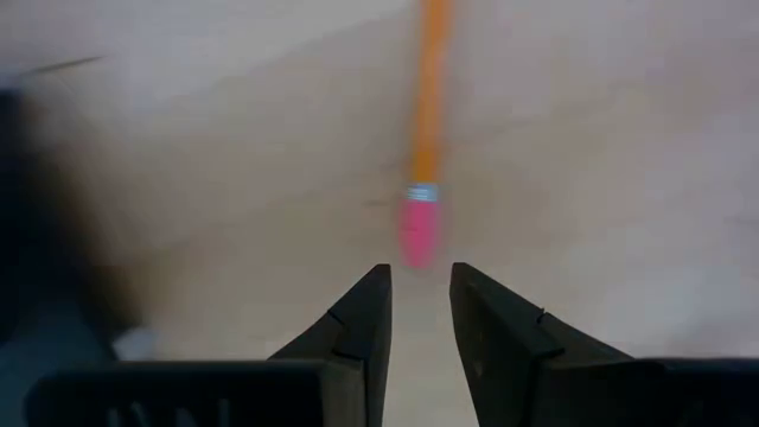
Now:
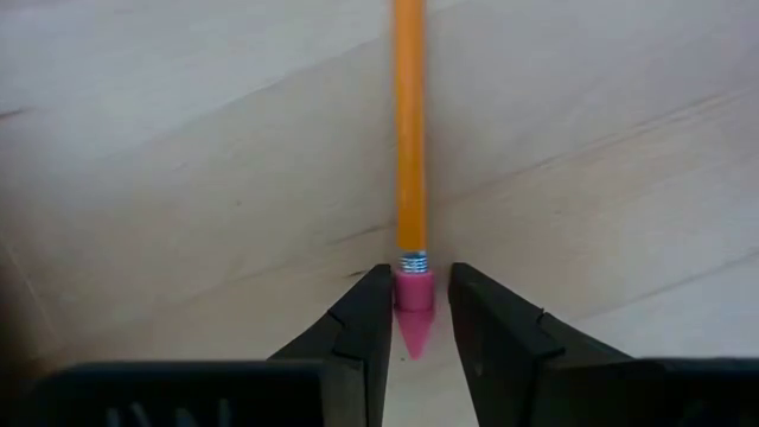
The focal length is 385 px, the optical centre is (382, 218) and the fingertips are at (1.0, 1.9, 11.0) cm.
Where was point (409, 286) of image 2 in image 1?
[422, 209]
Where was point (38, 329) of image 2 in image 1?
[112, 241]
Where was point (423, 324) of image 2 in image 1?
[430, 240]
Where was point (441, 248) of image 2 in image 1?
[449, 182]
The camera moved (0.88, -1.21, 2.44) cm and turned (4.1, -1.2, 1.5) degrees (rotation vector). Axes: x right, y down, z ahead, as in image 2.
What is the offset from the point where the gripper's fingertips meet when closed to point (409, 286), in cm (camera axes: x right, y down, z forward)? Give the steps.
Same point in image 1: (422, 209)
Lens distortion: small
Corrected for the turn = (422, 209) rotated by (-4.1, 1.2, -1.5) degrees = (430, 235)
Shift in y = 235 - 286 = -51 px
Pixels from centre = 235 - 218 = 17 px
Depth = (focal length * move down - pixels from centre * move ahead) / shift = (385 * (-1.21) - 17 * 2.44) / (-51) = (-465.85 - 41.48) / (-51) = -507.33 / (-51) = 9.9 cm
Right of the camera = (x - centre x) * depth / focal length = (409 - 382) * 9.9 / 385 = 0.7 cm
Down from the camera = (y - centre y) * depth / focal length = (286 - 218) * 9.9 / 385 = 1.7 cm
From the fingertips = (right, down, depth) - fingertips = (0.7, 1.7, 9.9) - (1.0, 1.9, 11.0) = (-0.3, -0.2, -1.1) cm
Between the fingers? yes
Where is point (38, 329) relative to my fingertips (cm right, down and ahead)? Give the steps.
Same point in image 1: (112, 241)
Lens distortion: small
Corrected for the turn = (112, 241) rotated by (-4.1, 1.2, -1.5) degrees = (123, 275)
Shift in x = 123 - 38 = 85 px
Pixels from centre = 123 - 382 = -259 px
Depth = (focal length * move right - pixels from centre * move ahead) / shift = (385 * 0.88 - (-259) * 2.44) / 85 = (338.8 - (-631.96)) / 85 = 970.76 / 85 = 11.4 cm
Right of the camera = (x - centre x) * depth / focal length = (38 - 382) * 11.4 / 385 = -10.2 cm
Down from the camera = (y - centre y) * depth / focal length = (329 - 218) * 11.4 / 385 = 3.3 cm
From the fingertips = (right, down, depth) - fingertips = (-10.2, 3.3, 11.4) - (1.0, 1.9, 11.0) = (-11.2, 1.4, 0.4) cm
Between the fingers? no
